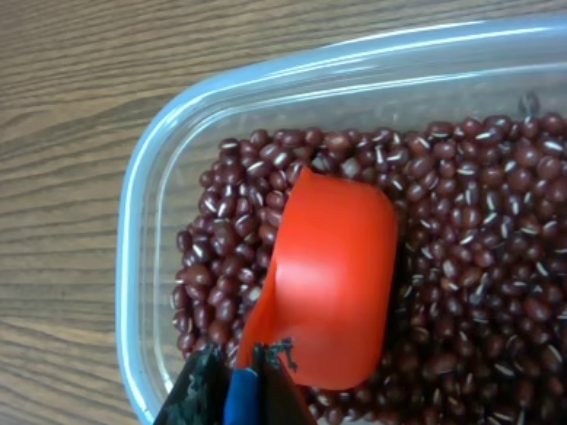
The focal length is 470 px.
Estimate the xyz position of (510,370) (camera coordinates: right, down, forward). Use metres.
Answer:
(0.063, 0.044, 0.136)

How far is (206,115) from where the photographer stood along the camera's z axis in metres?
0.137

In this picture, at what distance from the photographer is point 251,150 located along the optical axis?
0.154 m

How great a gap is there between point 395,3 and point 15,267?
0.237m

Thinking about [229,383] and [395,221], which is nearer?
[229,383]

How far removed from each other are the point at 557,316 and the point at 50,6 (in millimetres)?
288

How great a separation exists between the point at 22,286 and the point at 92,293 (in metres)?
0.052

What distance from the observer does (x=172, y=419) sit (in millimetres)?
64

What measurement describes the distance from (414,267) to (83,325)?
0.566 feet

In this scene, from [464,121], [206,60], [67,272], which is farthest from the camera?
[67,272]

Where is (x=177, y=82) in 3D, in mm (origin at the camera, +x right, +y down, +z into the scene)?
(-52, -64, 226)

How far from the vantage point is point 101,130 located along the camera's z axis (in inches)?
9.52

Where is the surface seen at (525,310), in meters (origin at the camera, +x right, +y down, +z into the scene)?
(0.068, 0.028, 0.139)

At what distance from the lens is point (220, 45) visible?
21.9 centimetres

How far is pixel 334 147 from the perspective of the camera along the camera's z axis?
5.95 inches

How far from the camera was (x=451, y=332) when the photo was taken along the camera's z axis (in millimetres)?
143

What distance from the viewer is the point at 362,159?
0.152 m

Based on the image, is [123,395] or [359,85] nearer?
[359,85]

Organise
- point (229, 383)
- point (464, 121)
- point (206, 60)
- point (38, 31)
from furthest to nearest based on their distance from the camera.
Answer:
1. point (38, 31)
2. point (206, 60)
3. point (464, 121)
4. point (229, 383)

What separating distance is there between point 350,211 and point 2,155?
233 mm

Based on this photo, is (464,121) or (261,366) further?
(464,121)

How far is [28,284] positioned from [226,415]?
9.01 inches

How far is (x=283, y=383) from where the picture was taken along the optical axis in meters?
0.078
